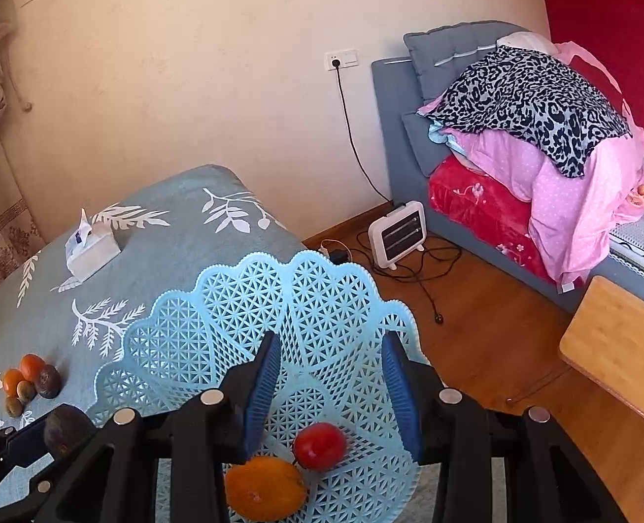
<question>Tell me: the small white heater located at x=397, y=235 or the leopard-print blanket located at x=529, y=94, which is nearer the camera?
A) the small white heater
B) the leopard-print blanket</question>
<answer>B</answer>
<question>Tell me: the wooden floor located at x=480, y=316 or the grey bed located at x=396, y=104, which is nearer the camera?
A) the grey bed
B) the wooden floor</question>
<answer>B</answer>
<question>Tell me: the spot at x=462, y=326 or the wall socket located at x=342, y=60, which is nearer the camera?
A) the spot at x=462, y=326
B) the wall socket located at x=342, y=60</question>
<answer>A</answer>
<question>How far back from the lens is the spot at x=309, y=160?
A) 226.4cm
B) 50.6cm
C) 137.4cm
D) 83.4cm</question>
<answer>C</answer>
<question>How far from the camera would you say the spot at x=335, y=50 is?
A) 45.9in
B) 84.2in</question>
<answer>A</answer>
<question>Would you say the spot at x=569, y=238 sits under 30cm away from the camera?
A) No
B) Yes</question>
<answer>A</answer>
